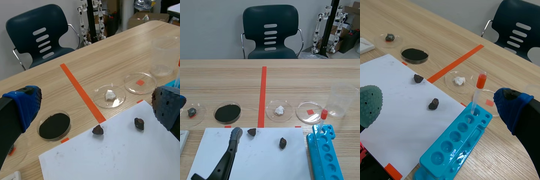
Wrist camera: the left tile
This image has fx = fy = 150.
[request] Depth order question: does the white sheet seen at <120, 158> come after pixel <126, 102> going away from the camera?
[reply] no
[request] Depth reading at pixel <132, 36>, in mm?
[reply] 659 mm
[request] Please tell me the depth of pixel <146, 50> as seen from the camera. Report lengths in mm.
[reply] 565 mm
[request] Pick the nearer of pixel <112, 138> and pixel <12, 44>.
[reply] pixel <112, 138>
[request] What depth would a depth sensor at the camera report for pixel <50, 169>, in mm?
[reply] 297 mm
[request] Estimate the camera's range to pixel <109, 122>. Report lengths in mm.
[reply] 358 mm
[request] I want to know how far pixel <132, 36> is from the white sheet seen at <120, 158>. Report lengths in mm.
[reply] 536 mm
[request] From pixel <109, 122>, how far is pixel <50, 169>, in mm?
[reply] 168 mm
